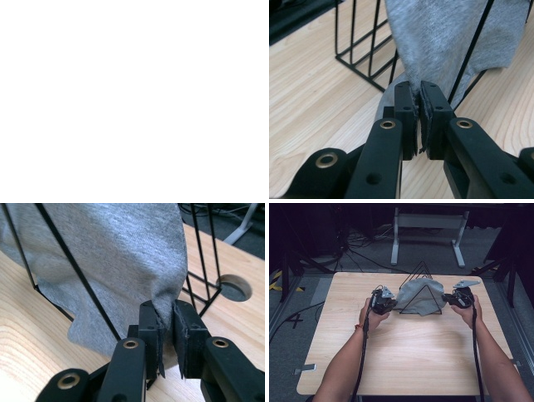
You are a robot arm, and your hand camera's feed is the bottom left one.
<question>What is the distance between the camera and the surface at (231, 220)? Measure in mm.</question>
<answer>around 1435 mm</answer>
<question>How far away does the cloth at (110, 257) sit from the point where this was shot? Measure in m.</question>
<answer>around 0.127 m</answer>
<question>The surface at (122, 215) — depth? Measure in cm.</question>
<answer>around 10.9 cm</answer>
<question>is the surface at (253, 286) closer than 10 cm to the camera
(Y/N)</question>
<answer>N</answer>
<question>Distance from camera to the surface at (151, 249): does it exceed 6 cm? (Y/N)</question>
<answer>Y</answer>
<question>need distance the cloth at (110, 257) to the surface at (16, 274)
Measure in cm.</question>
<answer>around 20.3 cm</answer>
